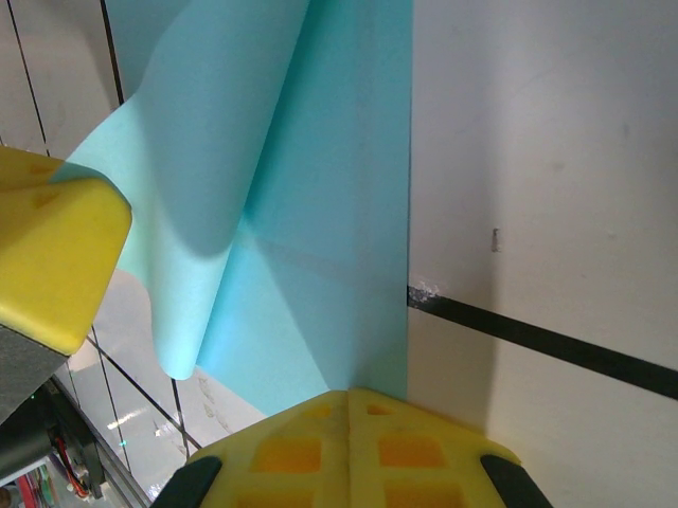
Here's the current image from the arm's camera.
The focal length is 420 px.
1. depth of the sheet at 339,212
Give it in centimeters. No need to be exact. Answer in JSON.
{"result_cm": 8}
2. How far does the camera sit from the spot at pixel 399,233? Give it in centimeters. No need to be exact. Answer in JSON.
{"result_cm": 7}
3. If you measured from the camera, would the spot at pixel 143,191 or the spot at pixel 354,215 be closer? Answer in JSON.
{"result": "spot at pixel 354,215"}
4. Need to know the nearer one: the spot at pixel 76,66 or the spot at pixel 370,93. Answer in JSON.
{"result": "spot at pixel 370,93"}
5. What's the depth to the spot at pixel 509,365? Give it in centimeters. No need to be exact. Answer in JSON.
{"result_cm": 7}
